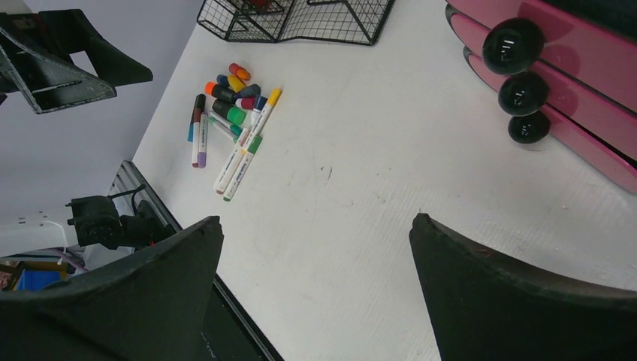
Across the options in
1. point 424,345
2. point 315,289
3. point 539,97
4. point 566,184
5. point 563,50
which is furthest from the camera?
point 315,289

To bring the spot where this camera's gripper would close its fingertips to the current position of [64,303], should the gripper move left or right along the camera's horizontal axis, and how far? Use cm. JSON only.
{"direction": "left", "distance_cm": 4.4}

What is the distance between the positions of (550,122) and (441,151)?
4.17 inches

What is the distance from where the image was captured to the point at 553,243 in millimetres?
270

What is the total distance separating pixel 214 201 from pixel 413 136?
36.8 cm

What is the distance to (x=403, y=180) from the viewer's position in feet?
1.20

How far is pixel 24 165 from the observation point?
74.7cm

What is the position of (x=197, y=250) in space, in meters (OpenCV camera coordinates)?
(-0.044, 0.025, 0.118)

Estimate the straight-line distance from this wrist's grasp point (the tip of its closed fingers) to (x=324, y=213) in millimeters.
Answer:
274

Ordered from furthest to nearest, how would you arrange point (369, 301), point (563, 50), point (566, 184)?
1. point (369, 301)
2. point (566, 184)
3. point (563, 50)

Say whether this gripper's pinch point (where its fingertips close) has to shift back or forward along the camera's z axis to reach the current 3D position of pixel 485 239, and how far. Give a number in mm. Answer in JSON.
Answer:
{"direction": "forward", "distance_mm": 152}

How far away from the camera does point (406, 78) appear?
15.61 inches

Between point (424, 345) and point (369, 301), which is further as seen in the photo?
point (369, 301)

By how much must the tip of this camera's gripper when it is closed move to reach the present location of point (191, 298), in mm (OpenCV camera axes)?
(-43, 22, -38)

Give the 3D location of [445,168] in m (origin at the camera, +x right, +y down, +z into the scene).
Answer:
(0.133, -0.015, 0.340)

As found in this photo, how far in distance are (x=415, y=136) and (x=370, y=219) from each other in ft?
0.36

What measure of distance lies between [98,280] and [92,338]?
0.052 feet

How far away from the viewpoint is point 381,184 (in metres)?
0.38

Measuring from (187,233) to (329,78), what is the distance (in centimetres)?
40.5

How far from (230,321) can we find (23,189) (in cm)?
66.8

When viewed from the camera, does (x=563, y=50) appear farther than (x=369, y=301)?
No

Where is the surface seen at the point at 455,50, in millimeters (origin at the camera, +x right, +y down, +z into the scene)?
(155, -151, 366)

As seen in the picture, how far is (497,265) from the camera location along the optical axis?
0.284ft

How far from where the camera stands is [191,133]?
0.65m

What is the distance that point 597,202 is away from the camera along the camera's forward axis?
0.849 ft

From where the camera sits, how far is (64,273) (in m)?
0.94
